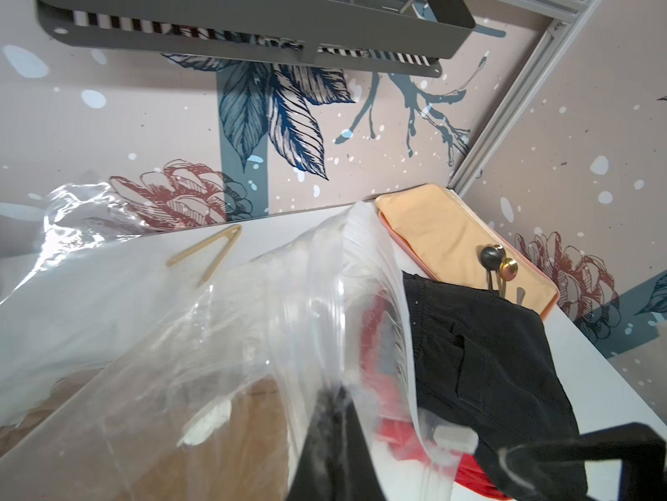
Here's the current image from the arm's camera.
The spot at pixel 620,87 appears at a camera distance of 518 millimetres.
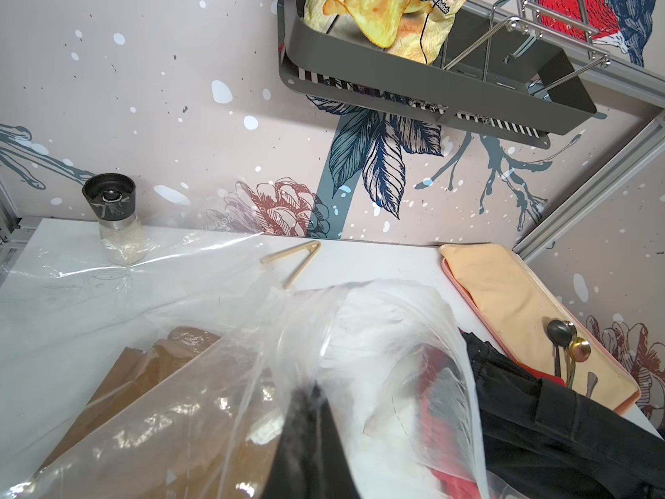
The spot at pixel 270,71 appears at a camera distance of 412 millimetres.
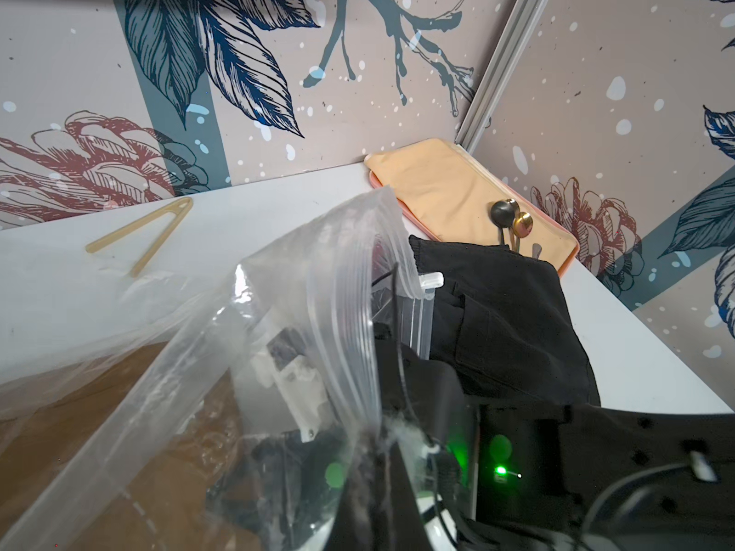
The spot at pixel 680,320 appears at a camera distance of 546 millimetres.
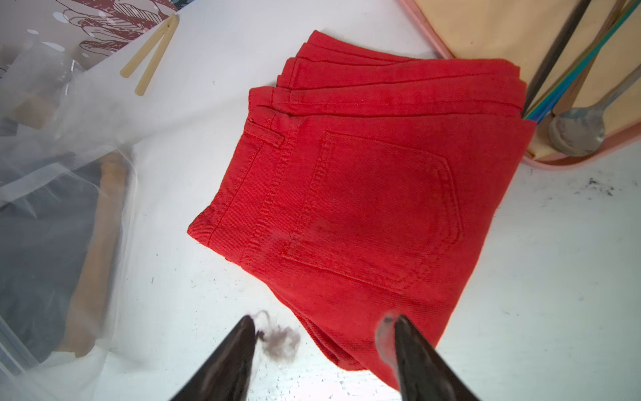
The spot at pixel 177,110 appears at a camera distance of 351 millimetres.
